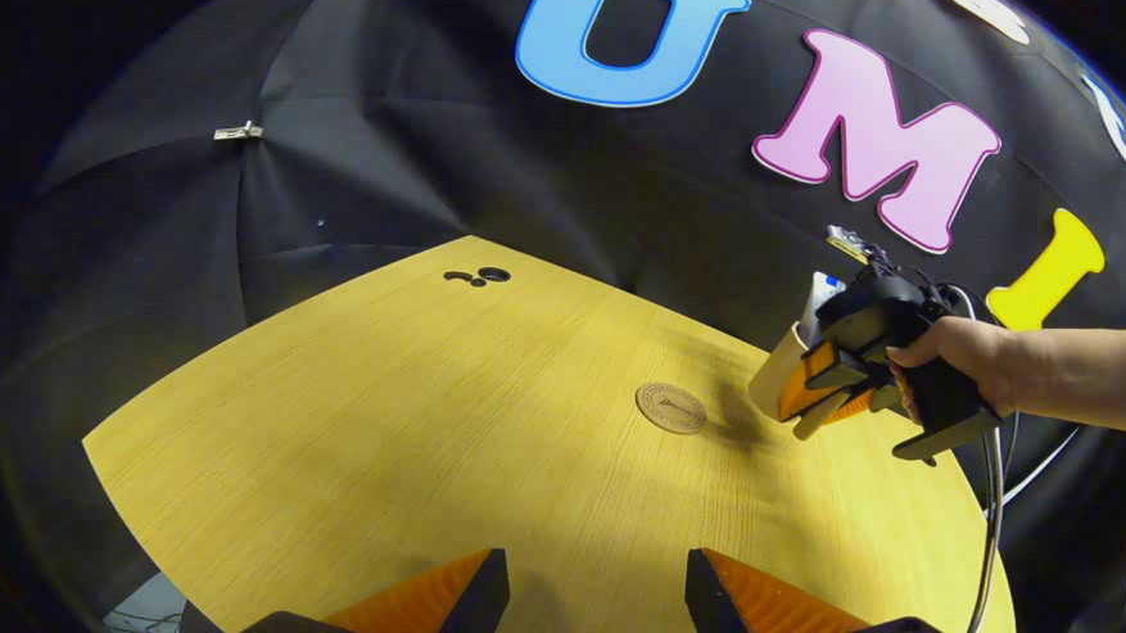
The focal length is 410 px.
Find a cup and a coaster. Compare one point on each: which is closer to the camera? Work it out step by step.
Cup: at (774, 369), depth ≈ 39.8 cm
Coaster: at (670, 407), depth ≈ 46.7 cm
Comparison: 39.8 < 46.7
Closer: cup
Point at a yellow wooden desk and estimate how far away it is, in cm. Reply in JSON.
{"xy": [401, 443], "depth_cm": 29.4}
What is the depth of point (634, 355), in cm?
54.3
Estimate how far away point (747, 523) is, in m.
0.343
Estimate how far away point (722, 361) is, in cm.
62.2
